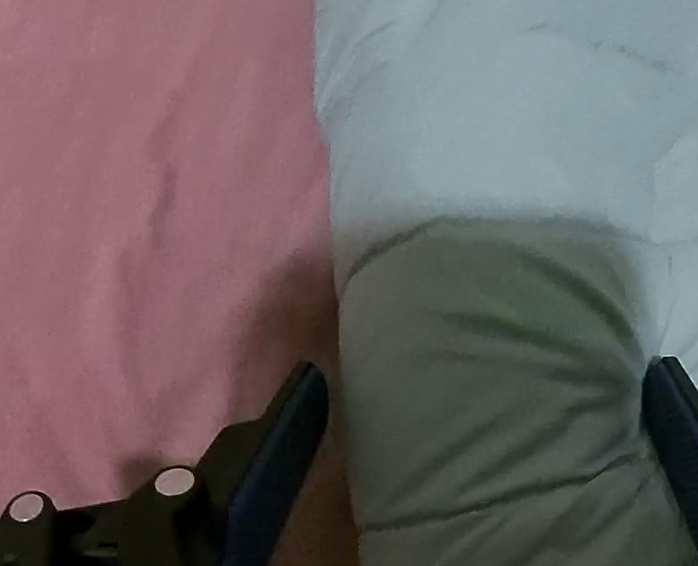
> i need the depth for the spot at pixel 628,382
About 9.4 centimetres
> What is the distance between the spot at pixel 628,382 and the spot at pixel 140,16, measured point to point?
About 18.9 centimetres
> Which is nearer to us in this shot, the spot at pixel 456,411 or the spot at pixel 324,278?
The spot at pixel 456,411
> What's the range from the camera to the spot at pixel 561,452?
About 8.7 centimetres
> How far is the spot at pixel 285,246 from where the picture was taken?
About 15.9 centimetres
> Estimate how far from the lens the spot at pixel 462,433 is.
About 9.1 centimetres
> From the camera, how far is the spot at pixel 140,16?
About 17.3 centimetres
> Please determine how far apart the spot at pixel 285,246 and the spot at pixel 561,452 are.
About 9.8 centimetres
